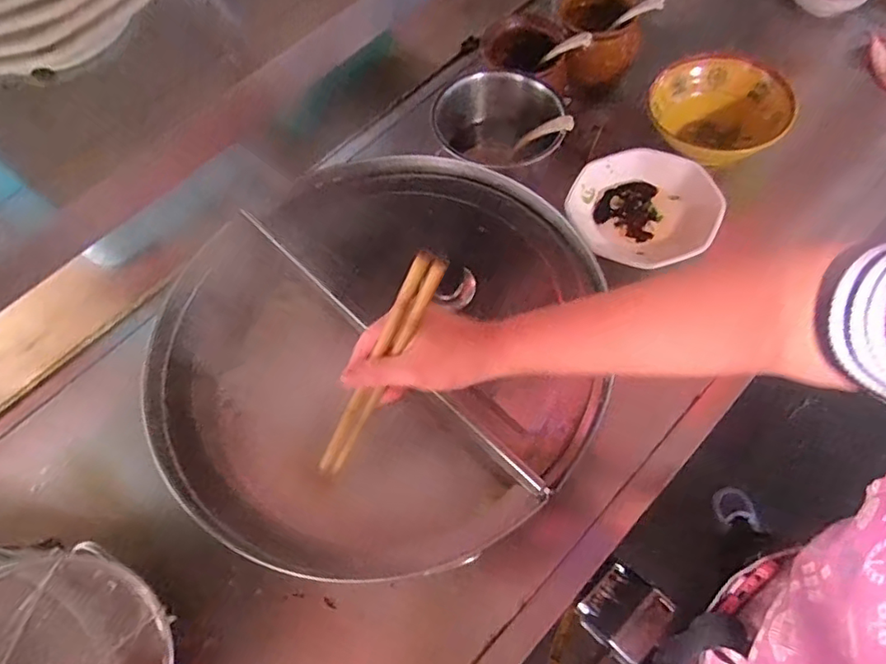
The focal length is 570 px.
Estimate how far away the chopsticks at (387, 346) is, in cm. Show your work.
Edges: (435, 257), (328, 476)
True span ≈ 18.6 cm
Apparent span = √((435 - 328)² + (476 - 257)²) = 244 px
Distance = focal length × true span / apparent span = 570 × 18.6 / 244 = 43.5 cm
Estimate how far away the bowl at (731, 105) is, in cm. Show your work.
Edges: (647, 110), (797, 110)
True span ≈ 18.9 cm
Apparent span = 797 - 647 = 150 px
Distance = focal length × true span / apparent span = 570 × 18.9 / 150 = 71.8 cm
